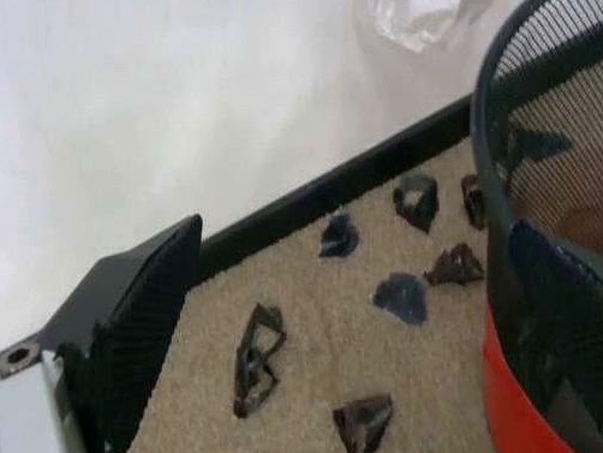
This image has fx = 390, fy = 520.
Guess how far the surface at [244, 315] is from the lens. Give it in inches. 19.8
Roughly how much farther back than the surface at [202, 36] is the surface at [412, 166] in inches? 6.0
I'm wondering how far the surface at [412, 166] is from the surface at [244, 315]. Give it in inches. 10.7
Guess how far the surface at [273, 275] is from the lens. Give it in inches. 20.5
